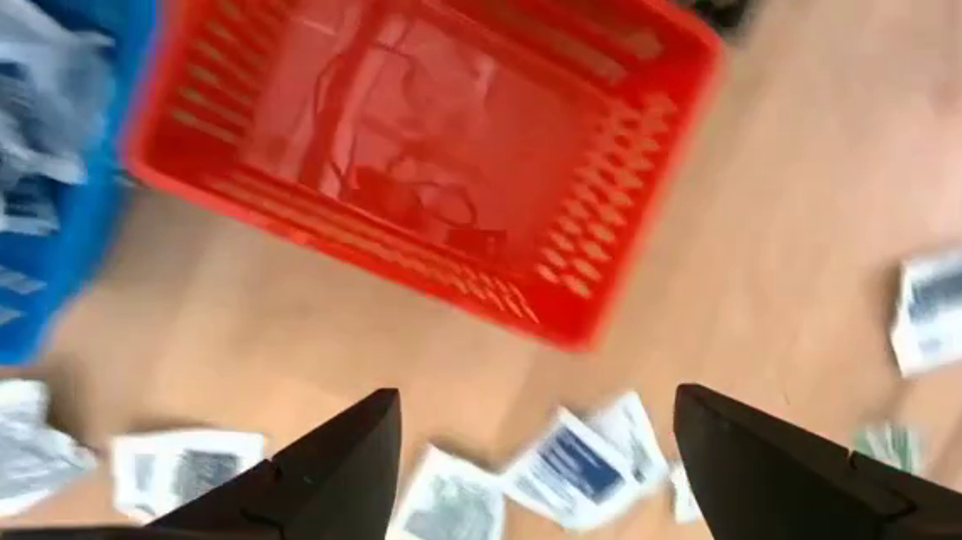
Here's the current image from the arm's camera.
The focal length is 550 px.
Question: To crop away whatever lies beyond the small packet at pixel [942, 328], on the side opposite the white packet at pixel [448, 522], which edge of the image would you trim, left or right? Answer in JSON.
Answer: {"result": "right"}

Question: Scanning the photo from top to bottom, which of the white packet at pixel [448, 522] or the small packet at pixel [942, 328] would you reach last? Answer in JSON.
Answer: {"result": "the white packet"}

Question: To centre the blue tray at pixel [12, 275] in the shot, which way should the camera pan, left or right? Answer in JSON.
Answer: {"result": "left"}

Question: Cutting the photo along a vertical line between the small packet at pixel [942, 328] and the white packet at pixel [448, 522], which half, left or right, would the small packet at pixel [942, 328] end up in? Answer in JSON.
Answer: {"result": "right"}

Question: Which way should the wrist camera pan, left or right, to bring the blue tray at pixel [12, 275] to the middle of the image? Answer in JSON.
Answer: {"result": "left"}

Question: After applying np.flipud to the image, which would appear lower, the white packet at pixel [448, 522] or the small packet at pixel [942, 328]? Answer in JSON.
Answer: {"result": "the small packet"}

